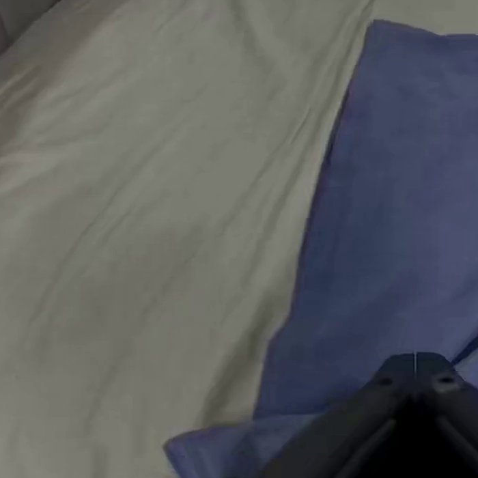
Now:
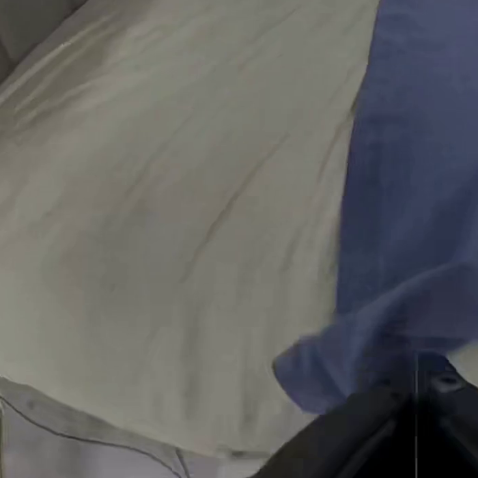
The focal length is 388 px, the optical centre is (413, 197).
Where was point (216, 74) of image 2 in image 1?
[119, 168]
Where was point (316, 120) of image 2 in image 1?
[212, 246]
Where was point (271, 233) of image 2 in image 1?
[165, 389]
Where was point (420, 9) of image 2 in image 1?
[345, 86]
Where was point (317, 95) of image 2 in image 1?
[216, 210]
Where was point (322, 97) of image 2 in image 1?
[222, 213]
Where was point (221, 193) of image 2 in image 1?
[117, 334]
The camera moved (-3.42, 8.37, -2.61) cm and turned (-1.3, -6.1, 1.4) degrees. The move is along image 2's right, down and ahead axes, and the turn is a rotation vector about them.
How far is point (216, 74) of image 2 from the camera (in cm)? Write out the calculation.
Same point in image 1: (119, 168)
Lens distortion: too large to triangulate
Depth ≈ 29.8 cm
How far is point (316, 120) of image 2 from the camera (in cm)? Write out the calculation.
Same point in image 1: (212, 246)
Lens distortion: too large to triangulate
Depth ≈ 26.6 cm
